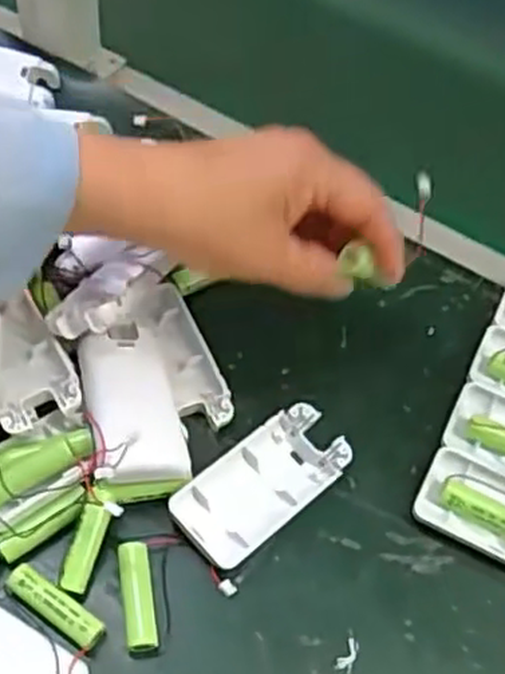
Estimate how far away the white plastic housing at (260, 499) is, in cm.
40.6
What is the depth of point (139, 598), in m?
0.366
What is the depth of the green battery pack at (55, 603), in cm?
36.9
